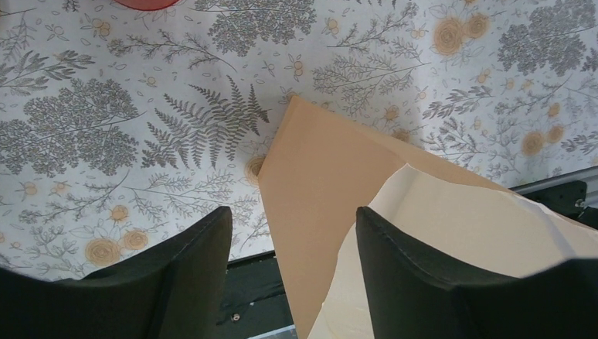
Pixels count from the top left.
**Question:** Checking: how far is the point at (99,93) from my camera right now (cm)?
**Answer:** 35.3 centimeters

**Question:** How far into the scene is the point at (120,138), counting from the camera (cm)?
**Answer:** 37.1 centimeters

**Question:** At what distance from the camera does the point at (299,41) appear (cm)?
**Answer:** 38.0 centimeters

**Question:** Which is the more distant of the point at (116,65) and the point at (251,178)?
**Answer:** the point at (251,178)

**Question:** Depth reading at the point at (211,105) (cm)?
**Answer:** 38.1 centimeters

**Question:** How far does the camera sit from the point at (287,115) (cm)?
**Answer:** 38.8 centimeters

